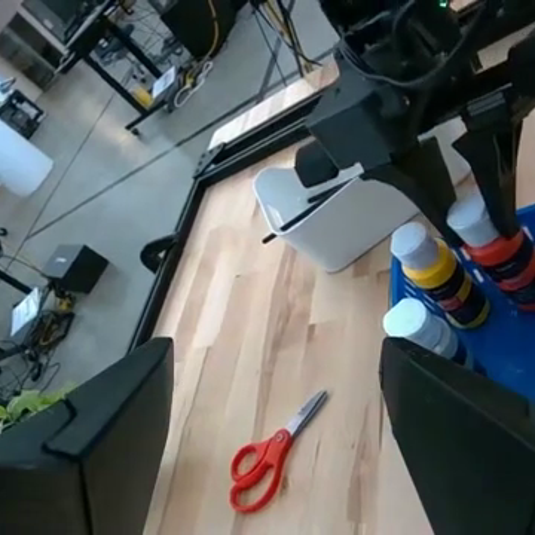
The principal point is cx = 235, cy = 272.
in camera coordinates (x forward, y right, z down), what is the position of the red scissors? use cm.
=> (41.5, 2.9, 15.4)
